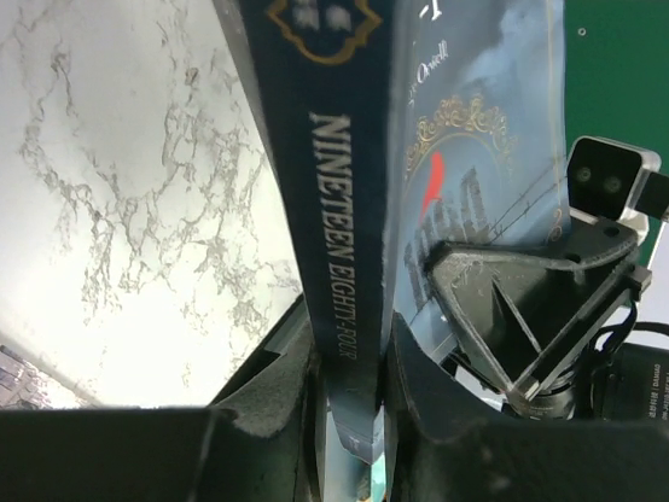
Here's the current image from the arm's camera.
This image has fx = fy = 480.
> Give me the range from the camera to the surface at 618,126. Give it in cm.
approx. 42.1cm
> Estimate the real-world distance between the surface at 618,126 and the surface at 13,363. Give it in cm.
approx. 48.0cm
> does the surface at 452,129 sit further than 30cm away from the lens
no
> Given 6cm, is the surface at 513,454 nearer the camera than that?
yes
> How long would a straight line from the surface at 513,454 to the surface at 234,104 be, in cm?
approx. 31.2cm
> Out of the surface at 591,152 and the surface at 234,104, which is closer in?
the surface at 591,152
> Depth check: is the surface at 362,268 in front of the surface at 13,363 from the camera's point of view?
yes
